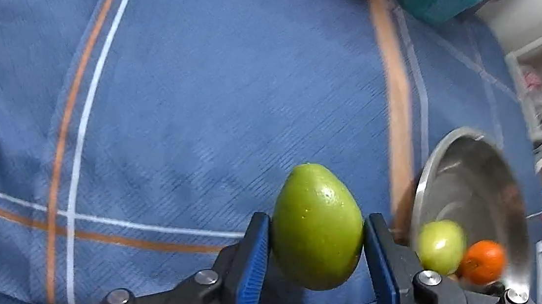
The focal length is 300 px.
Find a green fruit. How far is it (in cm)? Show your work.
Pixel: (318, 219)
Opposite edges: (272, 221), (362, 233)
Apparent span = sqrt((362 - 272)^2 + (233 - 221)^2) = 91 px
Real span: about 3.3 cm
Distance = focal length * real span / apparent span = 300 * 3.3 / 91 = 10.9 cm
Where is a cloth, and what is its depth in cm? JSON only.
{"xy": [129, 71], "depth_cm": 13.0}
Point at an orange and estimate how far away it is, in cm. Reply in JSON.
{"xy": [481, 266], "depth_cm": 20.6}
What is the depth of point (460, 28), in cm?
40.1
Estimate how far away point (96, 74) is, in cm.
11.9
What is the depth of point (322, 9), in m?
0.221
